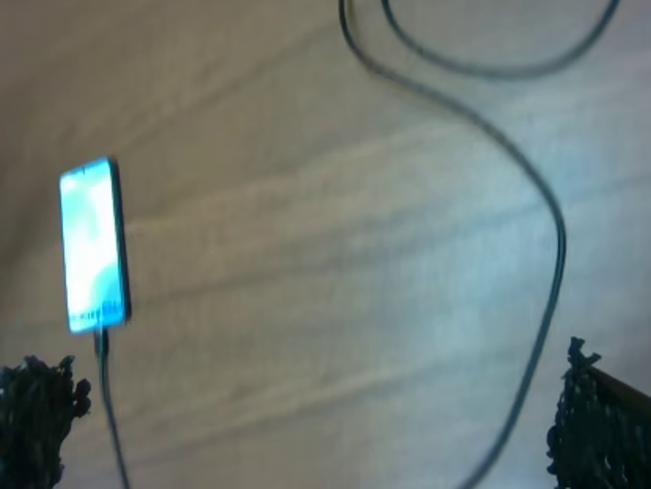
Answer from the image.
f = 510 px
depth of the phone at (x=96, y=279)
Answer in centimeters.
48.4
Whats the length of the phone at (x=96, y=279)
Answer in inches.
6.4
